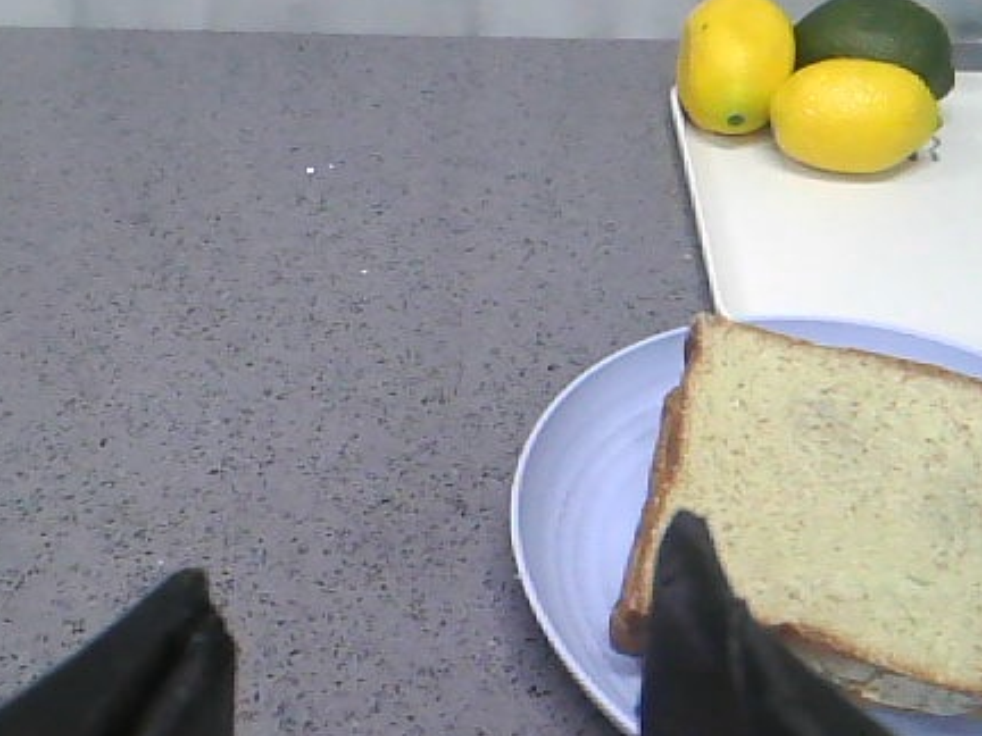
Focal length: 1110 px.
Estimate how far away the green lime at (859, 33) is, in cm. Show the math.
Real size ≈ 7.8 cm
Edges: (799, 20), (950, 54)
Apparent size = √((950 - 799)² + (54 - 20)²) = 155 px
Distance from the camera = focal length × real size / apparent size = 1110 × 7.8 / 155 = 55.9 cm
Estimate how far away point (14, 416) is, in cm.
44.2
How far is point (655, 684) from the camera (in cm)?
12.0
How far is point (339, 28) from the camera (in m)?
0.724
